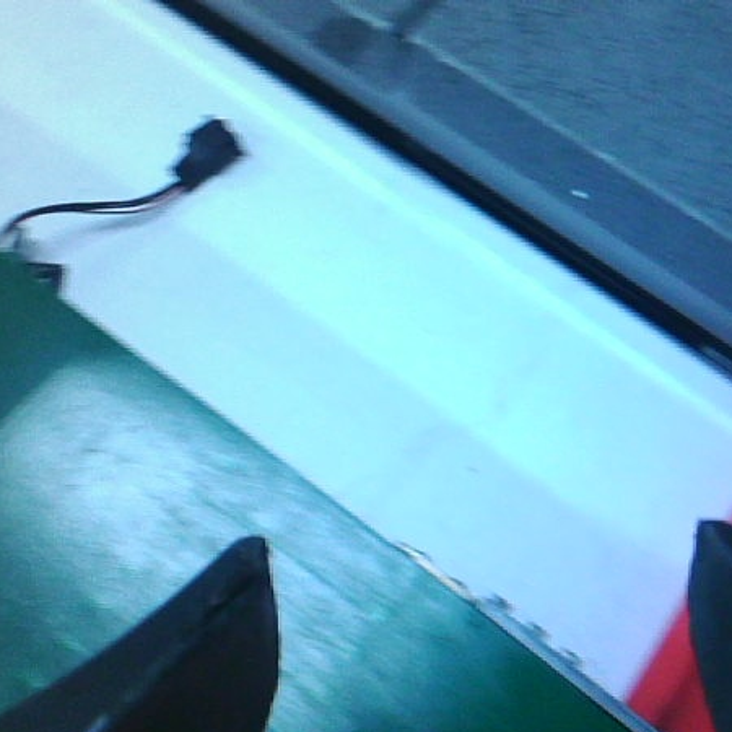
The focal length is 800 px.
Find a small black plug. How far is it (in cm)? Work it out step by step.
Location: (215, 150)
Edges: (174, 172), (233, 133)
Size in the image = sqrt((233 - 174)^2 + (172 - 133)^2) = 71 px
Physical size ≈ 3.4 cm
Depth = focal length * physical size / size in the image = 800 * 3.4 / 71 = 38.3 cm
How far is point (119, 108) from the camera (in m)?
0.417
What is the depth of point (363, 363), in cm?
37.4
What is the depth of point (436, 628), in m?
0.267
